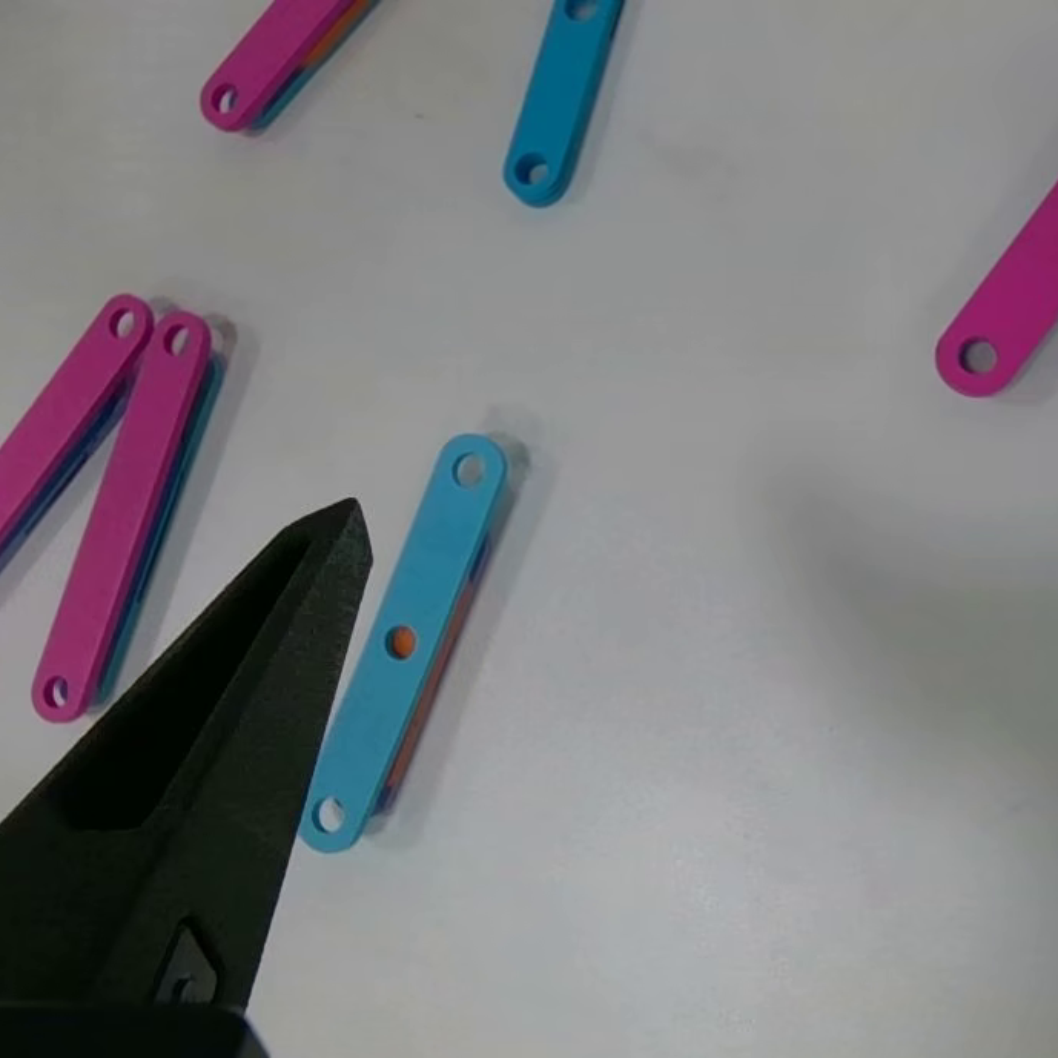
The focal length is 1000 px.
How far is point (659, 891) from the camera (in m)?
0.25
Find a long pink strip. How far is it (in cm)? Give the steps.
Position in the image: (168, 386)
Endpoints: (54, 721), (191, 315)
Apparent size = √((191 - 54)² + (721 - 315)²) = 428 px
Actual size ≈ 12.8 cm
Distance from the camera = focal length × actual size / apparent size = 1000 × 12.8 / 428 = 29.9 cm
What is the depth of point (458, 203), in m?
0.29
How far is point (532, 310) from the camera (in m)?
0.28
